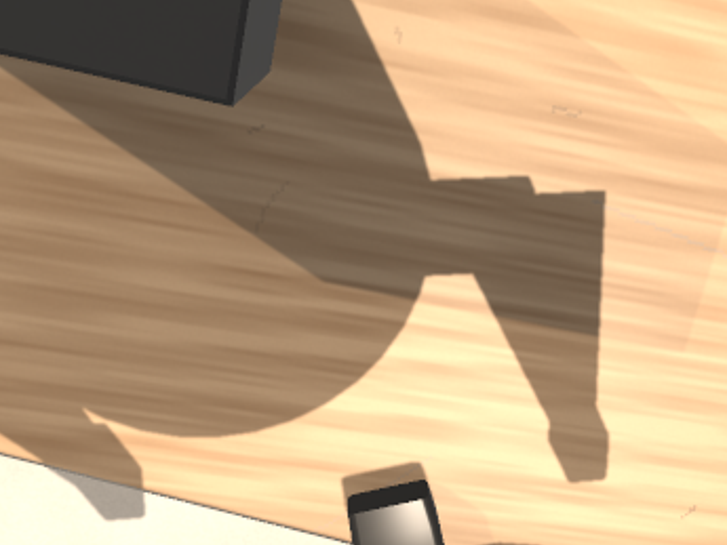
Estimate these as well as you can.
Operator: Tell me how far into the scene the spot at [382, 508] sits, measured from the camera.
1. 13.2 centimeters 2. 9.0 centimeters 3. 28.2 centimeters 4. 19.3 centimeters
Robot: 4. 19.3 centimeters
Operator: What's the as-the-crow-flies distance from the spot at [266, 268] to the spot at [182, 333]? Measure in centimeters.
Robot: 2.0 centimeters
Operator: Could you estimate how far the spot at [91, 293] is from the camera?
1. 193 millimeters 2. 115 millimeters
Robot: 1. 193 millimeters
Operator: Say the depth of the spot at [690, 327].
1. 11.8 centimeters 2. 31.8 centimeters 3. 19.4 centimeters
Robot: 3. 19.4 centimeters
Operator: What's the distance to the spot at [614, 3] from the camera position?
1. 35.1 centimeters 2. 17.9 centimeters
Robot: 2. 17.9 centimeters
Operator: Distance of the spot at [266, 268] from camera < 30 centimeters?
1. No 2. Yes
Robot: 2. Yes
